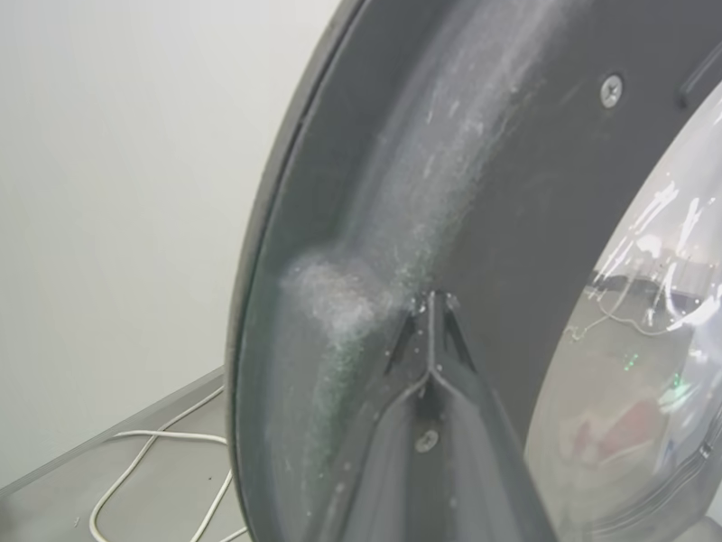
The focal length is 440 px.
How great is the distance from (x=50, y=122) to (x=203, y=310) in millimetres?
356

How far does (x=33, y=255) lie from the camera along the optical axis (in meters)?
0.687

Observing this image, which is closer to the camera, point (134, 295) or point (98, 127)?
point (98, 127)

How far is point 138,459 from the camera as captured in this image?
87.4 cm

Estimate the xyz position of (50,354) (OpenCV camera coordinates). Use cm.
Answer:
(-47.7, 13.0, 75.9)

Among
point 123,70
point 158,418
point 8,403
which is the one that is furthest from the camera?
point 158,418

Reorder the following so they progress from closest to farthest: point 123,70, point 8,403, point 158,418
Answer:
point 123,70 → point 8,403 → point 158,418

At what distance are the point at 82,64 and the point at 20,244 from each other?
0.257 meters

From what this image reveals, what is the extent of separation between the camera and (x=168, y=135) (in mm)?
697

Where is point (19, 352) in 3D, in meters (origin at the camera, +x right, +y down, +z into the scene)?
(-0.505, 0.123, 0.734)

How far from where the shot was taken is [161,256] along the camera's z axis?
771 millimetres

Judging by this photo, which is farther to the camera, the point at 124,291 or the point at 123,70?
the point at 124,291

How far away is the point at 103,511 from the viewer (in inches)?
30.91

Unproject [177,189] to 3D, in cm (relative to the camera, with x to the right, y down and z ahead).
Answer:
(-27.8, -12.5, 73.7)

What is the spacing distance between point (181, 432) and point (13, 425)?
255mm

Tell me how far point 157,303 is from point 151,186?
20.0 cm

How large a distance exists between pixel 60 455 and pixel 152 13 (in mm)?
733

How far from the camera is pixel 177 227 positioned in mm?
762

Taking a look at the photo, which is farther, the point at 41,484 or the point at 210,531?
the point at 41,484

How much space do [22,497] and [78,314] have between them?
36.8cm

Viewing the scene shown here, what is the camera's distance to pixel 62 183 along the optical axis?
0.666 metres

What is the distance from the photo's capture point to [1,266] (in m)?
0.672

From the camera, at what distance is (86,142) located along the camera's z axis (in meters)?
0.656
